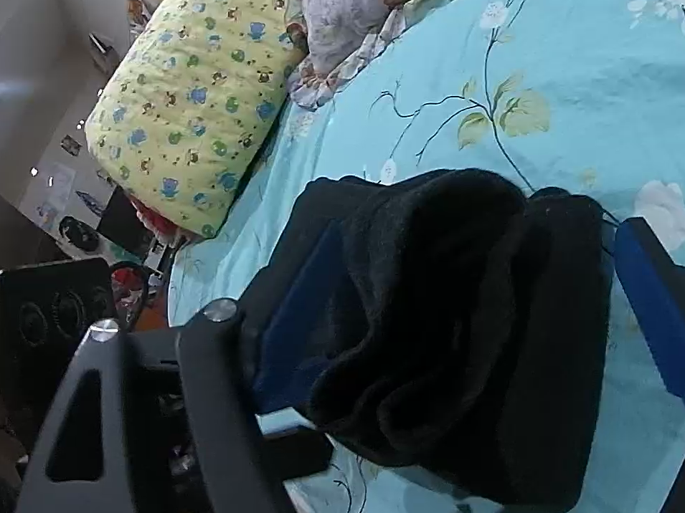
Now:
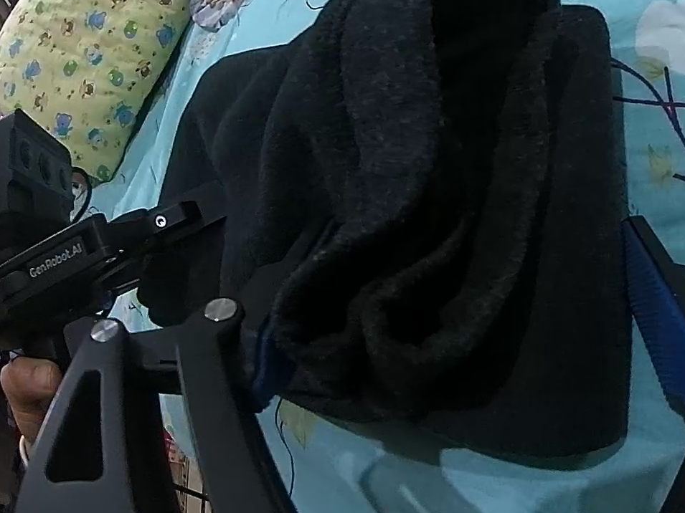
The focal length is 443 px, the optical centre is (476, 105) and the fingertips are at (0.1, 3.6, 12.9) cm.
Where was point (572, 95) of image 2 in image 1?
[550, 273]
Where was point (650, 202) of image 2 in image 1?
[624, 342]
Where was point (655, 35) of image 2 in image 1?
[649, 210]
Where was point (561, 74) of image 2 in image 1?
[545, 254]
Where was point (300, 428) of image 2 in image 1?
[372, 467]
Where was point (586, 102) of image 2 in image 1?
[561, 280]
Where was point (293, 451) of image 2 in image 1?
[367, 482]
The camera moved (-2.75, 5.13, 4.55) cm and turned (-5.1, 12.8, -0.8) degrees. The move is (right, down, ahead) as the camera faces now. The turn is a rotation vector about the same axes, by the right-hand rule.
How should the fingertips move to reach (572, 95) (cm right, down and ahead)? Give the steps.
Same point in image 1: (550, 273)
Lens distortion: too large to triangulate
Depth by eye ≈ 11.4 cm
Right of the camera = (x - centre x) · depth / focal length = (572 - 476) · 11.4 / 443 = 2.5 cm
Down from the camera = (y - centre y) · depth / focal length = (95 - 105) · 11.4 / 443 = -0.3 cm
Offset = (right, down, depth) - fingertips = (2.5, -0.3, 11.4) - (0.1, 3.6, 12.9) = (2.4, -3.9, -1.5) cm
Between the fingers? no
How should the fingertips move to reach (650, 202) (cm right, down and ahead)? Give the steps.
Same point in image 1: (624, 342)
Lens distortion: too large to triangulate
Depth by eye ≈ 11.2 cm
Right of the camera ≈ 4.7 cm
Down from the camera ≈ 2.6 cm
Offset = (right, down, depth) - fingertips = (4.7, 2.6, 11.2) - (0.1, 3.6, 12.9) = (4.6, -1.0, -1.7) cm
Between the fingers? maybe
